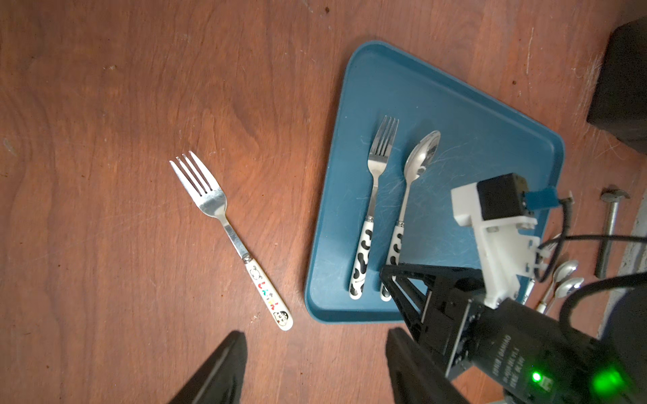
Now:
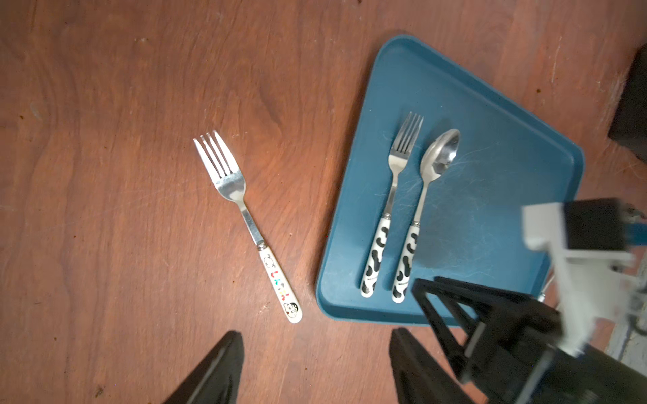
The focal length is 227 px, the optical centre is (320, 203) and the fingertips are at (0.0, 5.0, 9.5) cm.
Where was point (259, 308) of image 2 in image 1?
[250, 318]
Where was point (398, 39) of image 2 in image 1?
[369, 45]
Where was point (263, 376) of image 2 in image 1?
[259, 384]
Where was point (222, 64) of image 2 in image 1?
[194, 84]
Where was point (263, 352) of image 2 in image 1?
[257, 361]
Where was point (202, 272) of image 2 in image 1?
[189, 288]
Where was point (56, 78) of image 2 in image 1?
[27, 113]
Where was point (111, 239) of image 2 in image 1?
[96, 265]
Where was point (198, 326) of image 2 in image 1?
[190, 341]
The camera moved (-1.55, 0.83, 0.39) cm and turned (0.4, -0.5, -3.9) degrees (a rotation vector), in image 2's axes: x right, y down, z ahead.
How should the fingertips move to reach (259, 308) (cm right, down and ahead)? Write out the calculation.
Match in image 1: (250, 318)
Lens distortion: small
Corrected for the turn = (250, 318) rotated by (-0.4, 0.5, 3.9) degrees = (244, 315)
Parallax in x = 244 - 259 = -15 px
Pixels from centre = 244 - 320 = -76 px
Depth = (focal length · move right - pixels from centre · move ahead) / parallax = (227 · (-1.55) - (-76) · 0.39) / (-15) = (-351.85 - (-29.64)) / (-15) = -322.21 / (-15) = 21.5 cm
Right of the camera ≈ -5.7 cm
Down from the camera ≈ 9.3 cm
From the fingertips = (right, down, depth) - fingertips = (-5.7, 9.3, 21.5) - (0.0, 5.0, 9.5) = (-5.7, 4.3, 12.0) cm
Between the fingers? no
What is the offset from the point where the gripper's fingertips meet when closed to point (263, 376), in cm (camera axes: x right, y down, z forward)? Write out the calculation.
Match in image 1: (259, 384)
Lens distortion: small
Corrected for the turn = (259, 384) rotated by (-0.4, 0.5, 3.9) degrees = (249, 382)
Parallax in x = 249 - 263 = -14 px
Pixels from centre = 249 - 320 = -71 px
Depth = (focal length · move right - pixels from centre · move ahead) / parallax = (227 · (-1.55) - (-71) · 0.39) / (-14) = (-351.85 - (-27.69)) / (-14) = -324.16 / (-14) = 23.2 cm
Right of the camera ≈ -5.8 cm
Down from the camera ≈ 16.6 cm
From the fingertips = (right, down, depth) - fingertips = (-5.8, 16.6, 23.2) - (0.0, 5.0, 9.5) = (-5.8, 11.6, 13.7) cm
Between the fingers? no
